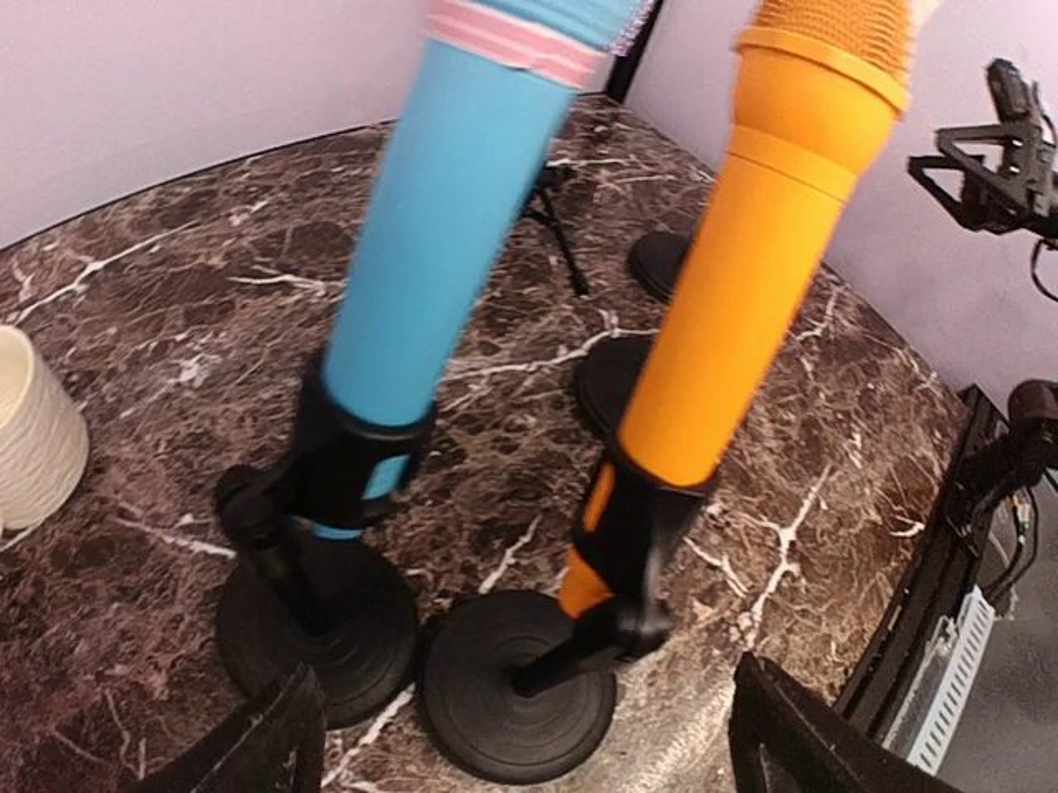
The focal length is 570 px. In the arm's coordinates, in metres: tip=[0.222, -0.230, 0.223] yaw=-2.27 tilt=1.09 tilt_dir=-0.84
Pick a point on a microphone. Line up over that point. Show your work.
Microphone: at (820, 91)
Where the gripper would land: (421, 743)
Gap right in the picture ≈ 0.052 m
Gap up in the picture ≈ 0.108 m
Picture right, in the arm's axes = (cos(yaw), sin(yaw)) = (cos(-2.27), sin(-2.27)) = (-0.644, -0.765)
Picture up, in the arm's axes = (-sin(yaw), cos(yaw)) = (0.765, -0.644)
Move = gap right × picture right + gap up × picture up = 0.052 × (-0.644, -0.765) + 0.108 × (0.765, -0.644) = (0.049, -0.109) m
Target = tip + move = (0.222, -0.230) + (0.049, -0.109) = (0.271, -0.339) m
Length of the move = √(0.049² + (-0.109)²) = 0.120 m
Lined up before moving (within 0.02 m)? 0.120 ≥ 0.02, so no
